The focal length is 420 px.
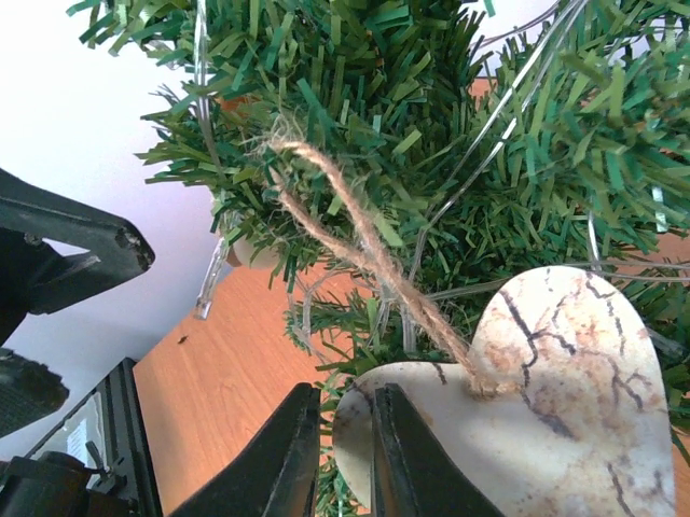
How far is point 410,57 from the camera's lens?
12.5cm

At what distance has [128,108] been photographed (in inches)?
23.27

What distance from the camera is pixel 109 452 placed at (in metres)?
0.560

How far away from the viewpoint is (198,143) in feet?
0.360

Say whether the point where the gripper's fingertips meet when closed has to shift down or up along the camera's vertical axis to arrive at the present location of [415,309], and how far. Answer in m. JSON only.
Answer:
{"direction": "up", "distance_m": 0.022}

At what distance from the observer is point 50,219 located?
4.36 inches

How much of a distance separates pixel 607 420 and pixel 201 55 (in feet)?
0.385

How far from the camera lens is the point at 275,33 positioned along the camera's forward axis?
9.2cm

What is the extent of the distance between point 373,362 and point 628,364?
0.069 m

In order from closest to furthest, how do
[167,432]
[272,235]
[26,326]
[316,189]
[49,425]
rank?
[316,189], [272,235], [167,432], [26,326], [49,425]

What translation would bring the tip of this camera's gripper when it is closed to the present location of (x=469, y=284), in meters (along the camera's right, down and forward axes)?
(0.046, -0.022, 0.065)

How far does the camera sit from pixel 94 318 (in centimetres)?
66.5

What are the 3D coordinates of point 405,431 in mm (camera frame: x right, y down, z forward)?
(10, 29, 69)

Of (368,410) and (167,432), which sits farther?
(167,432)

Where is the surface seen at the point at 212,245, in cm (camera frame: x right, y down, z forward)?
(-22.5, -2.0, 72.0)

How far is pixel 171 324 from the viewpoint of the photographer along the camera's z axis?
0.734 m

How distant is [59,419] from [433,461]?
2.730 feet

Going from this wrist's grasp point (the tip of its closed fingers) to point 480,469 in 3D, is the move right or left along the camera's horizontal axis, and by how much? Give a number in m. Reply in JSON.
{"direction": "right", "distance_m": 0.027}

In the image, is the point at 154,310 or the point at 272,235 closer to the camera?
the point at 272,235

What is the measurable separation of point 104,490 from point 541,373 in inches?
23.00

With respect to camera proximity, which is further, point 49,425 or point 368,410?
point 49,425

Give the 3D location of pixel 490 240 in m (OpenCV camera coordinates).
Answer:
(0.054, -0.006, 0.157)

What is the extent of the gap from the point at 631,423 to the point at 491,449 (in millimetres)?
29

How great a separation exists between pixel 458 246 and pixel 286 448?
11.5 cm

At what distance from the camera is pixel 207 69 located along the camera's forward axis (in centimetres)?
9.6

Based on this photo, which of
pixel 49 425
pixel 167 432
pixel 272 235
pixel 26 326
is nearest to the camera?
pixel 272 235

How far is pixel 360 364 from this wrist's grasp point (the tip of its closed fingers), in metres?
0.039
